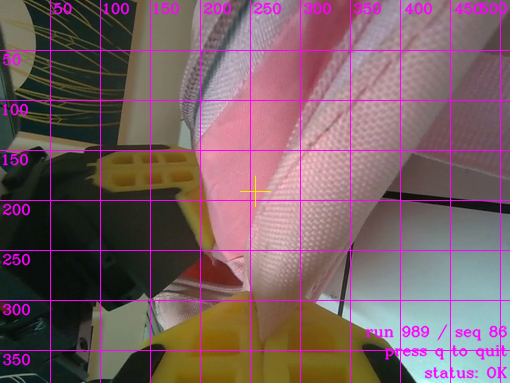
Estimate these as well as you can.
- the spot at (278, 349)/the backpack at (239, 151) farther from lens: The backpack at (239, 151).
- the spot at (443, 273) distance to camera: 5.7 inches.
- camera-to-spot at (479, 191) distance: 5.3 inches.
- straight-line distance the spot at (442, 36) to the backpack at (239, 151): 2.2 inches.
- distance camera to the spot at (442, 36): 1.9 inches.
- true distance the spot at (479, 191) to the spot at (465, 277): 1.5 inches.
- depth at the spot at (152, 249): 5.2 inches.
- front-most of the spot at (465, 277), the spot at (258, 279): The spot at (258, 279).
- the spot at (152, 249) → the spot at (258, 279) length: 2.9 inches.
